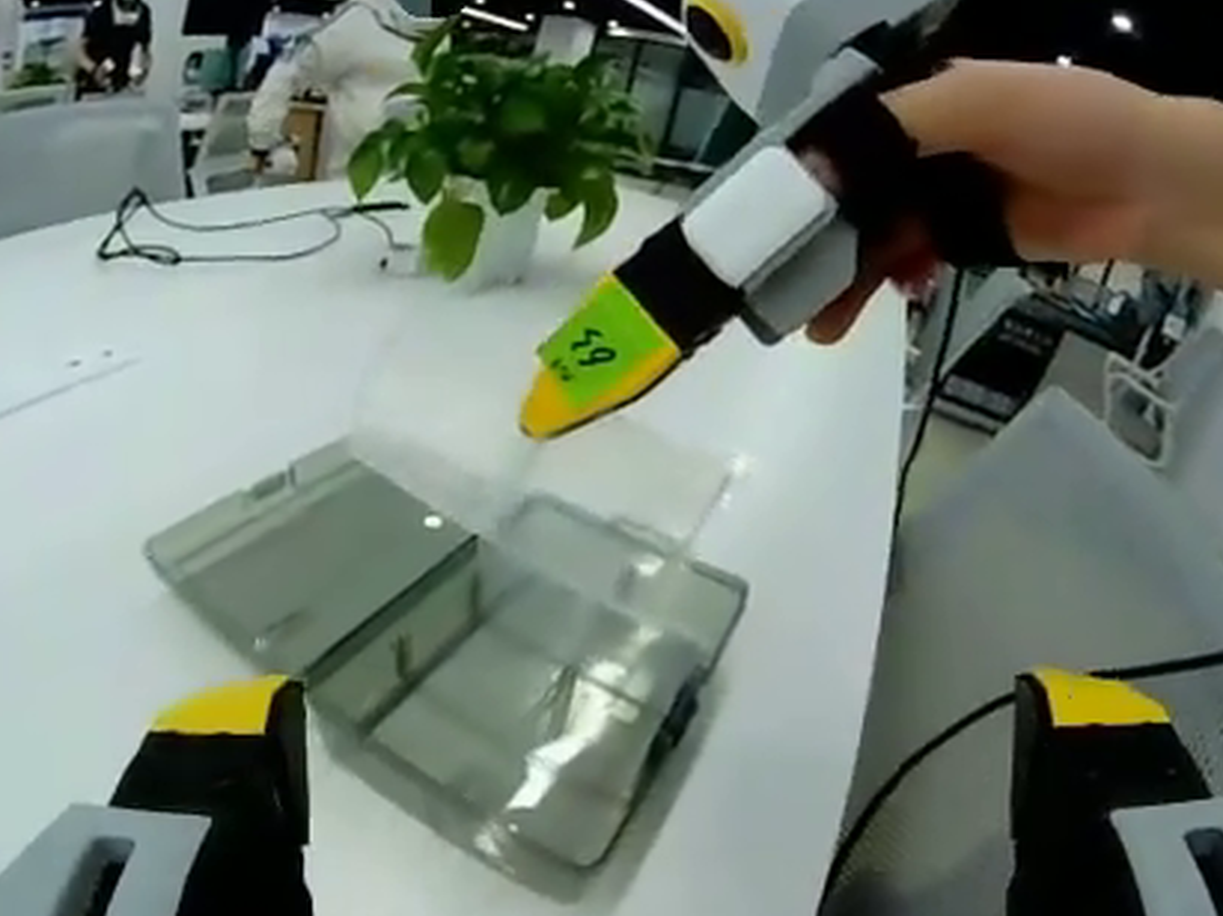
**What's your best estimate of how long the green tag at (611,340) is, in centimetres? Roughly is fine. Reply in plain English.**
The estimate for the length of the green tag at (611,340) is 3 cm.

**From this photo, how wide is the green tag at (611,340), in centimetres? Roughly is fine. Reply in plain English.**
A grasp on the green tag at (611,340) requires a jaw opening of about 2 cm.

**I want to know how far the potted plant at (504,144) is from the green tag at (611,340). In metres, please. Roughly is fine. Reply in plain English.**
The vector from the potted plant at (504,144) to the green tag at (611,340) has a length of 0.55 m.

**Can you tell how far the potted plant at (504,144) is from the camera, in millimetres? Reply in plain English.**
Seen from the camera, the potted plant at (504,144) lies at a depth of 612 mm.

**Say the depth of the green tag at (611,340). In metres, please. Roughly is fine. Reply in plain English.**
Relative to the camera, the green tag at (611,340) sits at a depth of 0.15 m.

